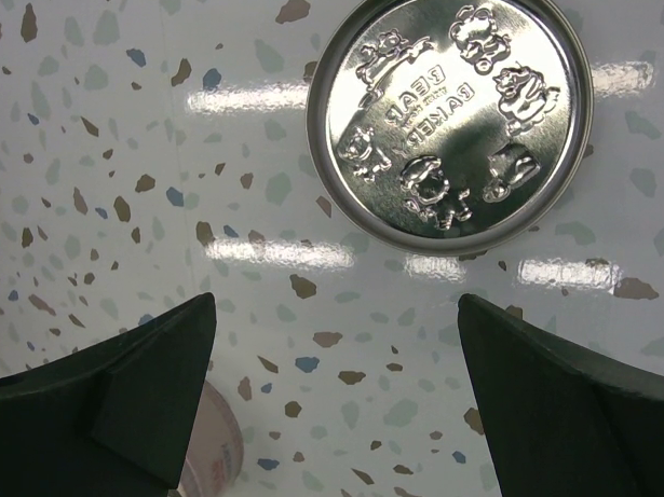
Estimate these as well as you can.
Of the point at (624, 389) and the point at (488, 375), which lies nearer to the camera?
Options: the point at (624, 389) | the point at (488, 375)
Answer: the point at (624, 389)
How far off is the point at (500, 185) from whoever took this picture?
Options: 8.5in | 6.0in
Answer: 8.5in
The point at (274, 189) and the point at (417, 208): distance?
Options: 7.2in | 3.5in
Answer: 3.5in
